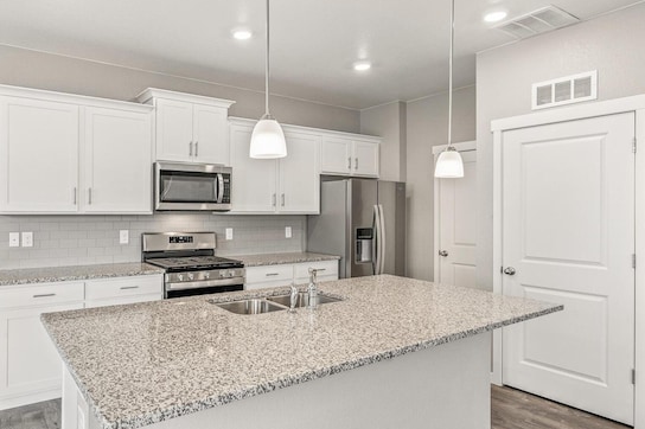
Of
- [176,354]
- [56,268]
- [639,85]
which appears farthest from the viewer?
[56,268]

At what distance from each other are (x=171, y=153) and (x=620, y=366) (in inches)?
146

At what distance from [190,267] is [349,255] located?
1.63m

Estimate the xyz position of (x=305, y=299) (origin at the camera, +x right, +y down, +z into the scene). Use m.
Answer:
(-0.10, 0.49, 2.73)

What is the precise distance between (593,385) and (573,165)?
1502 millimetres

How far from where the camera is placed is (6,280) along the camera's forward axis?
320cm

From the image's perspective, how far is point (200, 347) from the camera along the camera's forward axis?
164 centimetres

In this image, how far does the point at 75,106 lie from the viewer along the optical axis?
366cm

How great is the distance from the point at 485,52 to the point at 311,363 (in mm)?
3217

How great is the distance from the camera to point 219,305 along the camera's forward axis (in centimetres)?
246

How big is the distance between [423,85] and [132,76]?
9.24 feet

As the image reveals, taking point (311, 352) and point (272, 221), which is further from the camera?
point (272, 221)

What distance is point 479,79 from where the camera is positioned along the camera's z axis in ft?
12.7

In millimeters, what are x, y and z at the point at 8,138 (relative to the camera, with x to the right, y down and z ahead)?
(-2249, -547, 3398)

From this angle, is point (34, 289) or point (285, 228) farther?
point (285, 228)

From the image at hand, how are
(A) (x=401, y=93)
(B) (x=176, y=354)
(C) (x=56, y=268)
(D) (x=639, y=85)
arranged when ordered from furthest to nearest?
1. (A) (x=401, y=93)
2. (C) (x=56, y=268)
3. (D) (x=639, y=85)
4. (B) (x=176, y=354)

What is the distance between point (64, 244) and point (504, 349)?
3.67 m

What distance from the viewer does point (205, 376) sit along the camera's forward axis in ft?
4.45

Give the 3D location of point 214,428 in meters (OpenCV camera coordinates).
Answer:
(-0.39, 0.77, 1.68)

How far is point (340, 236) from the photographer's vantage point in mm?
4863

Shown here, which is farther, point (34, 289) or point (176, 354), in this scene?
point (34, 289)

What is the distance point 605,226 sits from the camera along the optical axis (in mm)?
3106

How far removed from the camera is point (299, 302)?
267 centimetres
